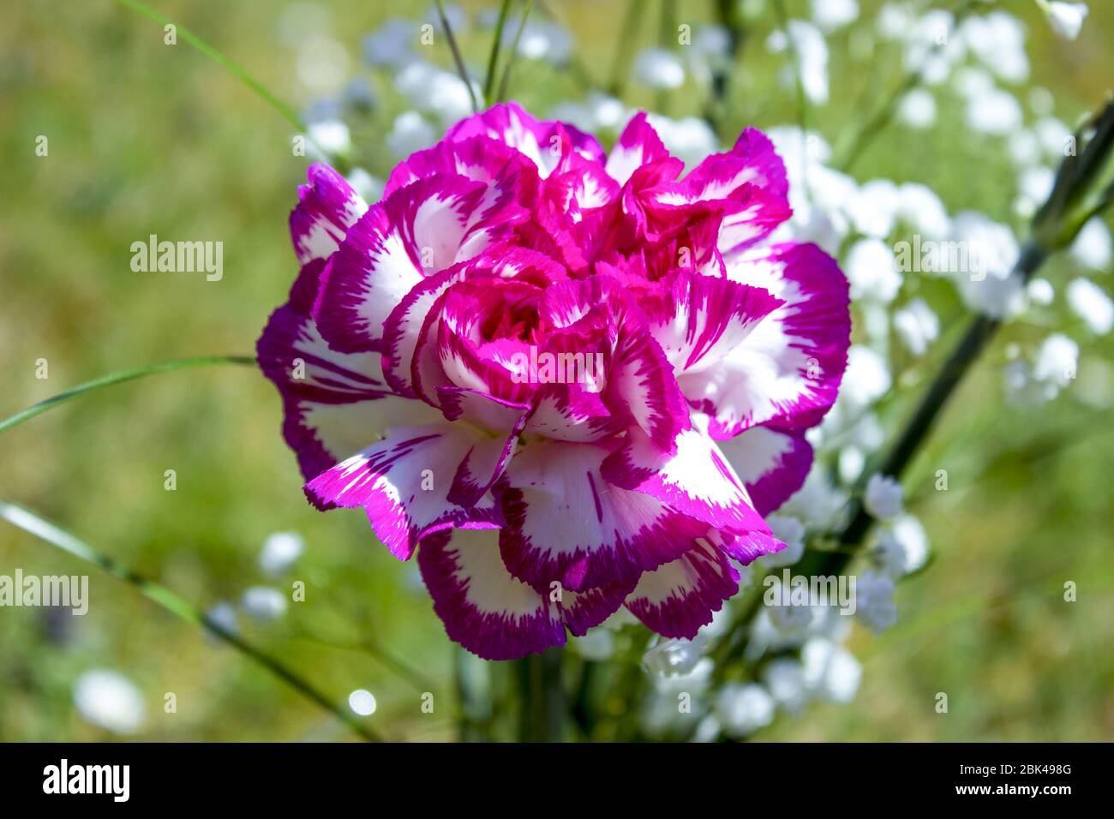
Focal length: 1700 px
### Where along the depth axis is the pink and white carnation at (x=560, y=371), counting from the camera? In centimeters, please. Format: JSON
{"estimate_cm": 19.2}

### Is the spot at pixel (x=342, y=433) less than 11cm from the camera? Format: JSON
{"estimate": false}

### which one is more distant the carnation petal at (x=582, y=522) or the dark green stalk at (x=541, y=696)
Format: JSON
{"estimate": "dark green stalk"}

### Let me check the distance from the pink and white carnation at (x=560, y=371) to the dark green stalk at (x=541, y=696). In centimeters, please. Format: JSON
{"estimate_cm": 6.5}

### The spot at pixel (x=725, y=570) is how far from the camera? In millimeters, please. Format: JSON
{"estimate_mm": 197}

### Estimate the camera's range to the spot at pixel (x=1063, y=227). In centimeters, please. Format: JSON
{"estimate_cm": 23.1}

